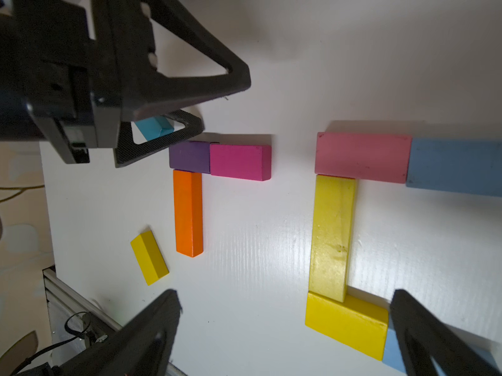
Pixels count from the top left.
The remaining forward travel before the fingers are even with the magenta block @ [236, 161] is 109 mm.
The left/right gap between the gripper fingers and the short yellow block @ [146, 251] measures 168 mm to the left.
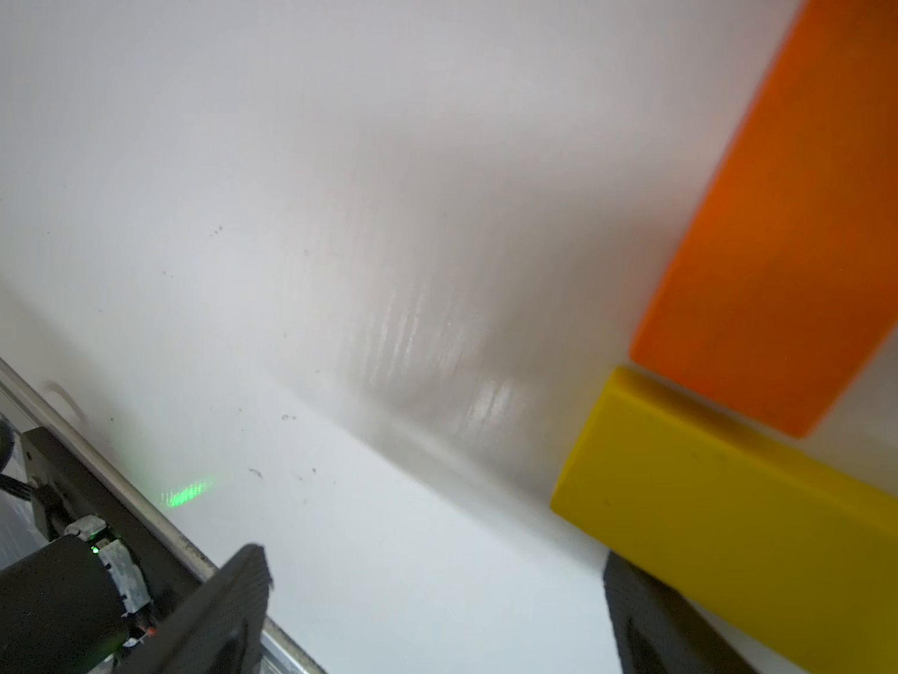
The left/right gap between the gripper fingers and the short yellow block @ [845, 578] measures 67 mm to the right.
